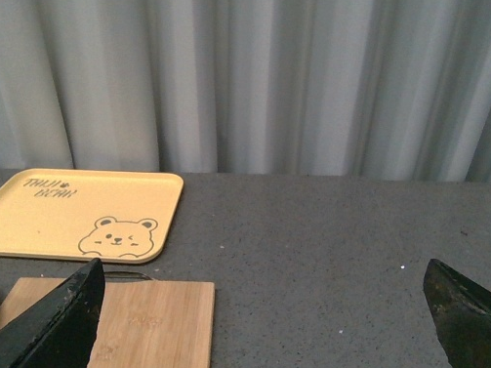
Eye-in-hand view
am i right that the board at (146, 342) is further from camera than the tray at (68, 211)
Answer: No.
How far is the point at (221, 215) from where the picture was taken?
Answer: 61.4 cm.
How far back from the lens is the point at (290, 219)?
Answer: 60.9 cm.
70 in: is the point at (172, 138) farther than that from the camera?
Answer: No.
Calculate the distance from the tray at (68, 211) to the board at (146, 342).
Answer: 31.0 cm.
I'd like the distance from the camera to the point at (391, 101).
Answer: 69.6 cm.
